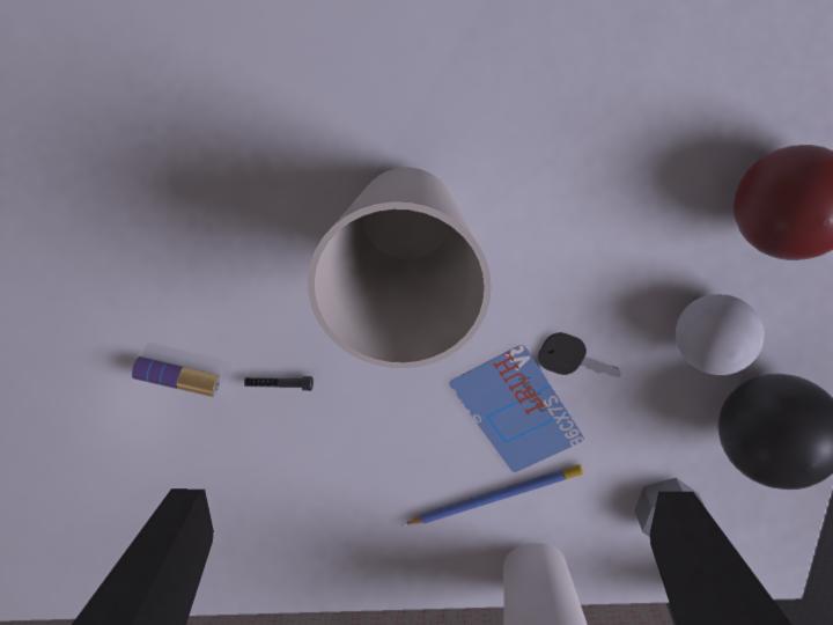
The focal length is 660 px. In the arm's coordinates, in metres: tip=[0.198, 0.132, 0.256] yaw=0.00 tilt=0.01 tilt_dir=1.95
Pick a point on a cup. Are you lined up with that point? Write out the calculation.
Cup: pixel (400, 273)
Where the gripper would land: (432, 213)
Gap right in the image ≈ -0.017 m
Gap up in the image ≈ -0.061 m
Image right, in the arm's axes = (cos(yaw), sin(yaw)) = (cos(0.00), sin(0.00)) = (1.000, 0.000)
Image up, in the arm's axes = (-sin(yaw), cos(yaw)) = (0.000, 1.000)
Move = gap right × image right + gap up × image up = -0.017 × (1.000, 0.000) + (-0.061) × (0.000, 1.000) = (-0.017, -0.061) m
Goal = tip + move = (0.198, 0.132) + (-0.017, -0.061) = (0.181, 0.071) m
Distance to move = √((-0.017)² + (-0.061)²) = 0.063 m
Lined up (within 0.02 m)? 0.063 ≥ 0.02, so no
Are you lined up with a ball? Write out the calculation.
Ball: pixel (788, 203)
Where the gripper would land: (432, 213)
Gap right in the image ≈ 0.165 m
Gap up in the image ≈ -0.011 m
Image right, in the arm's axes = (cos(yaw), sin(yaw)) = (cos(0.00), sin(0.00)) = (1.000, 0.000)
Image up, in the arm's axes = (-sin(yaw), cos(yaw)) = (0.000, 1.000)
Move = gap right × image right + gap up × image up = 0.165 × (1.000, 0.000) + (-0.011) × (0.000, 1.000) = (0.165, -0.011) m
Goal = tip + move = (0.198, 0.132) + (0.165, -0.011) = (0.363, 0.121) m
Distance to move = √(0.165² + (-0.011)²) = 0.165 m
Lined up (within 0.02 m)? 0.165 ≥ 0.02, so no
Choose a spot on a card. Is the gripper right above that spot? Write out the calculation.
Card: pixel (517, 409)
Where the gripper would land: (432, 213)
Gap right in the image ≈ 0.055 m
Gap up in the image ≈ -0.164 m
Image right, in the arm's axes = (cos(yaw), sin(yaw)) = (cos(0.00), sin(0.00)) = (1.000, 0.000)
Image up, in the arm's axes = (-sin(yaw), cos(yaw)) = (0.000, 1.000)
Move = gap right × image right + gap up × image up = 0.055 × (1.000, 0.000) + (-0.164) × (0.000, 1.000) = (0.055, -0.164) m
Goal = tip + move = (0.198, 0.132) + (0.055, -0.164) = (0.253, -0.032) m
Distance to move = √(0.055² + (-0.164)²) = 0.173 m
Lined up (within 0.02 m)? 0.173 ≥ 0.02, so no
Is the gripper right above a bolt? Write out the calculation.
Bolt: pixel (281, 382)
Where the gripper would land: (432, 213)
Gap right in the image ≈ -0.093 m
Gap up in the image ≈ -0.141 m
Image right, in the arm's axes = (cos(yaw), sin(yaw)) = (cos(0.00), sin(0.00)) = (1.000, 0.000)
Image up, in the arm's axes = (-sin(yaw), cos(yaw)) = (0.000, 1.000)
Move = gap right × image right + gap up × image up = -0.093 × (1.000, 0.000) + (-0.141) × (0.000, 1.000) = (-0.093, -0.141) m
Goal = tip + move = (0.198, 0.132) + (-0.093, -0.141) = (0.105, -0.009) m
Distance to move = √((-0.093)² + (-0.141)²) = 0.169 m
Lined up (within 0.02 m)? 0.169 ≥ 0.02, so no
